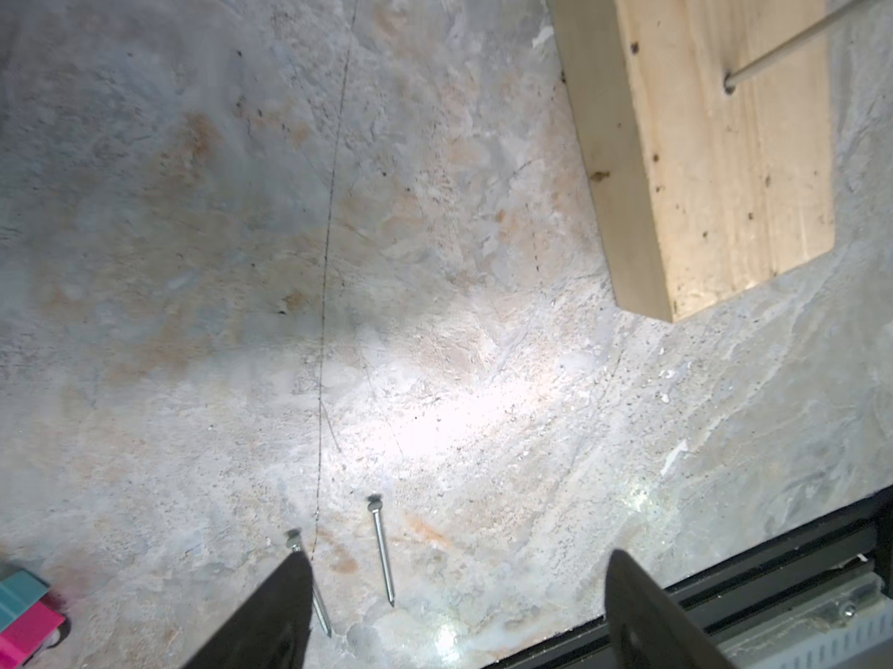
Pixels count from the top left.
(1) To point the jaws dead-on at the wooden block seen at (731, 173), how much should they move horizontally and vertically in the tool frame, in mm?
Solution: Right by 100 mm, then up by 77 mm
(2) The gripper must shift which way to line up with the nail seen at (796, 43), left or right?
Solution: Right
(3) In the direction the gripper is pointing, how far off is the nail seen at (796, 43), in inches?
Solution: 2.9 in
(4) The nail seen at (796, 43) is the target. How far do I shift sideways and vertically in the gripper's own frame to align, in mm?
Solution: Right by 97 mm, then up by 111 mm
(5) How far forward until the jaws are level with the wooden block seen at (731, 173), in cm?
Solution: 9.0 cm
